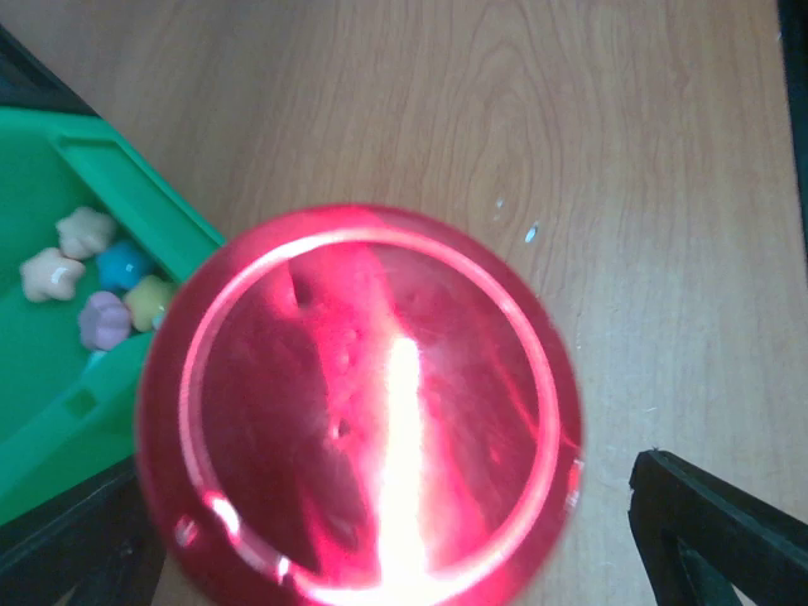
Question: Are my fingertips within 2.6 in of the round red metal lid at (360, 413)? Yes or no?
Answer: Yes

Question: Q: how far are the fingertips from the green plastic bin at (66, 410)? Roughly is fine. Tell me briefly.
Answer: The green plastic bin at (66, 410) is 3 in away.

